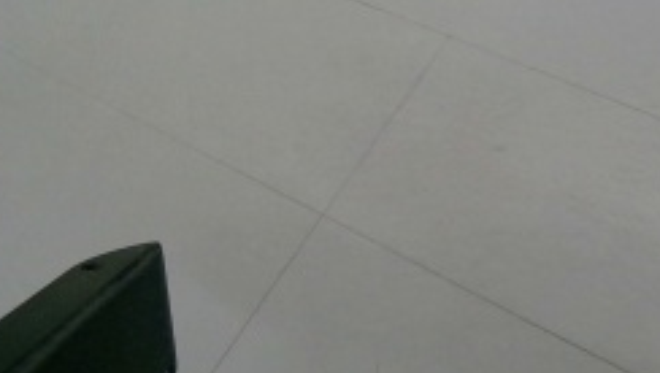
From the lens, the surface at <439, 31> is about 9.5 inches away.
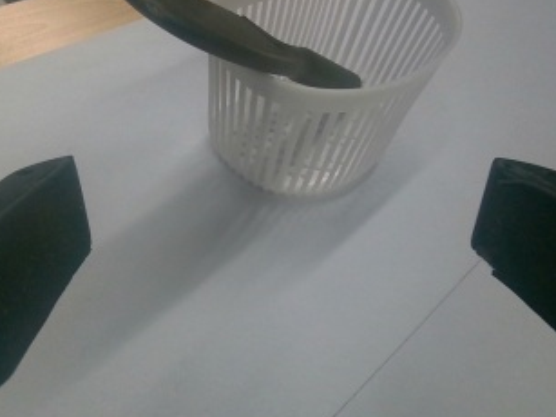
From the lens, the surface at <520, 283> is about 3.2 inches away.
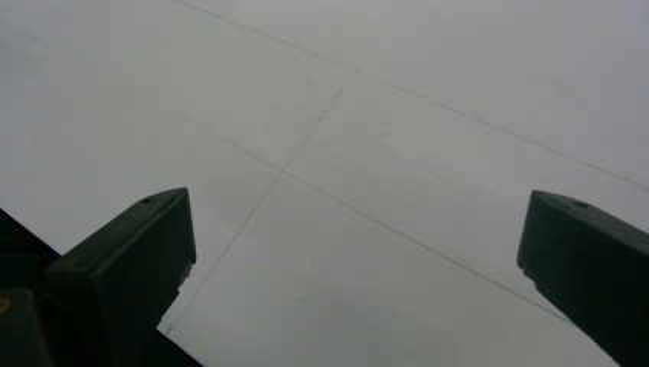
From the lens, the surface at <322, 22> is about 10.3 inches away.
